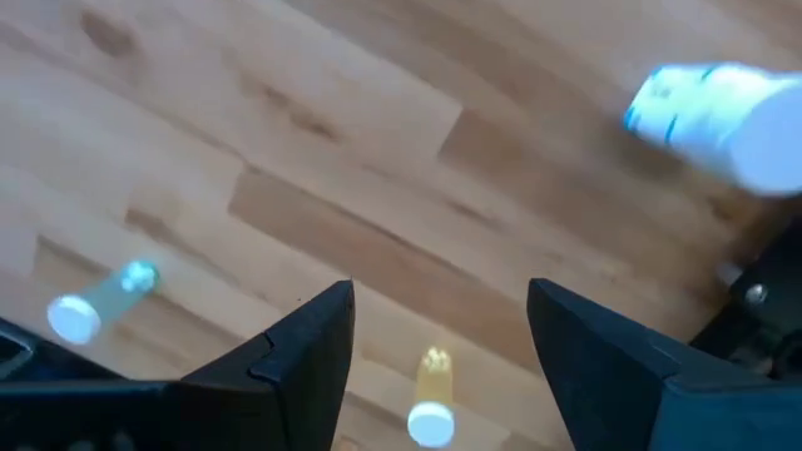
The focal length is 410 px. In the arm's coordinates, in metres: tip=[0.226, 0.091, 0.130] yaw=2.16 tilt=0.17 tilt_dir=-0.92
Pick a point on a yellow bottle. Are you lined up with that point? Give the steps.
Yellow bottle: pixel (432, 407)
Going straight down, the gripper lands at: (467, 172)
Offset right in the picture ≈ -0.011 m
Offset up in the picture ≈ -0.124 m
Picture right, in the arm's axes = (cos(yaw), sin(yaw)) = (cos(2.16), sin(2.16)) = (-0.556, 0.831)
Picture up, in the arm's axes = (-sin(yaw), cos(yaw)) = (-0.831, -0.556)
Move = offset right × picture right + offset up × picture up = -0.011 × (-0.556, 0.831) + (-0.124) × (-0.831, -0.556) = (0.109, 0.060) m
Goal = tip + move = (0.226, 0.091) + (0.109, 0.060) = (0.335, 0.151) m
Length of the move = √(0.109² + 0.060²) = 0.124 m
Lined up (within 0.02 m)? 0.124 ≥ 0.02, so no
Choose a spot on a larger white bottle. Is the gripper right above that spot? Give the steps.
Larger white bottle: pixel (721, 114)
Going straight down, the gripper lands at: (467, 172)
Offset right in the picture ≈ 0.092 m
Offset up in the picture ≈ 0.042 m
Picture right, in the arm's axes = (cos(yaw), sin(yaw)) = (cos(2.16), sin(2.16)) = (-0.556, 0.831)
Picture up, in the arm's axes = (-sin(yaw), cos(yaw)) = (-0.831, -0.556)
Move = offset right × picture right + offset up × picture up = 0.092 × (-0.556, 0.831) + 0.042 × (-0.831, -0.556) = (-0.086, 0.053) m
Goal = tip + move = (0.226, 0.091) + (-0.086, 0.053) = (0.140, 0.144) m
Length of the move = √((-0.086)² + 0.053²) = 0.101 m
Lined up (within 0.02 m)? 0.101 ≥ 0.02, so no
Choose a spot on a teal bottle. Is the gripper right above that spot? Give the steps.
Teal bottle: pixel (102, 301)
Going straight down, the gripper lands at: (467, 172)
Offset right in the picture ≈ -0.211 m
Offset up in the picture ≈ -0.071 m
Picture right, in the arm's axes = (cos(yaw), sin(yaw)) = (cos(2.16), sin(2.16)) = (-0.556, 0.831)
Picture up, in the arm's axes = (-sin(yaw), cos(yaw)) = (-0.831, -0.556)
Move = offset right × picture right + offset up × picture up = -0.211 × (-0.556, 0.831) + (-0.071) × (-0.831, -0.556) = (0.176, -0.136) m
Goal = tip + move = (0.226, 0.091) + (0.176, -0.136) = (0.402, -0.045) m
Length of the move = √(0.176² + (-0.136)²) = 0.222 m
Lined up (within 0.02 m)? 0.222 ≥ 0.02, so no
